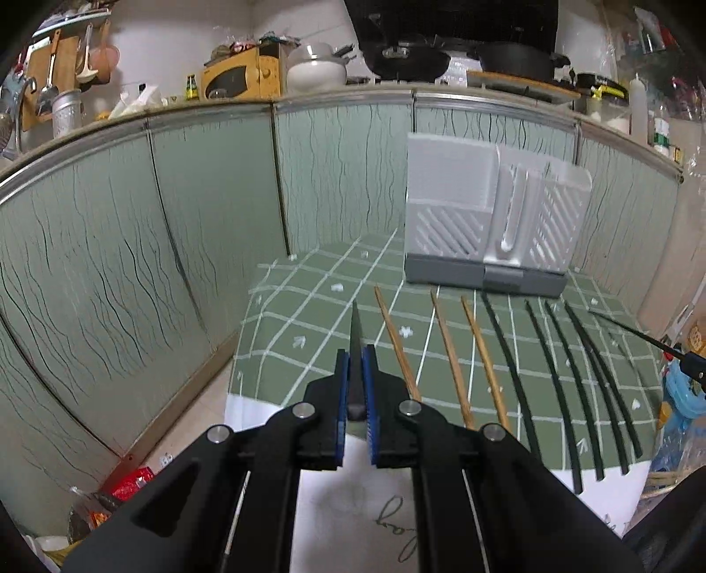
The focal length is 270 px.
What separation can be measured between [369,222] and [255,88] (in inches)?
30.17

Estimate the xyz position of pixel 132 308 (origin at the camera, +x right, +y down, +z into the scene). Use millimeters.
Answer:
(-489, 35, 454)

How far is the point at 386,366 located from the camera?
24.2 centimetres

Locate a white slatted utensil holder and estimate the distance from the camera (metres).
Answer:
[486, 221], 0.284 metres

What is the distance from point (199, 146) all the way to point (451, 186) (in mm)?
602

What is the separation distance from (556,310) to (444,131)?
534 mm

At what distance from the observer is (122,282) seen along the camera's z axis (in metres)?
0.42

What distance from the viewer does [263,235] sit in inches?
33.88

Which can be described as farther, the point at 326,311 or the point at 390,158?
the point at 390,158

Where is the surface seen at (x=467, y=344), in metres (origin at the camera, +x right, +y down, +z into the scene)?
(0.117, 0.054, 0.257)

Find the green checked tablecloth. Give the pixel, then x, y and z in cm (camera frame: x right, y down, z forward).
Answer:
(309, 344), at (-4.4, 5.2, 26.7)

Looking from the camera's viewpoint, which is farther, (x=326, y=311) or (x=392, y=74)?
(x=392, y=74)

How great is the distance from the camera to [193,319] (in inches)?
25.34

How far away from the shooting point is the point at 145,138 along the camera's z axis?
38.0 cm

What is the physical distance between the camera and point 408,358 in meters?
0.25

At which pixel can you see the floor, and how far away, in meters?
(190,423), 0.615 meters

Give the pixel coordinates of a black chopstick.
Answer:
(355, 324)

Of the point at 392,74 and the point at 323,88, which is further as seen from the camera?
the point at 392,74

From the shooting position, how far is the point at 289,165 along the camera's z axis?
2.656ft

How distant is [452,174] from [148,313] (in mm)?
658

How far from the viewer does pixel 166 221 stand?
0.51 m
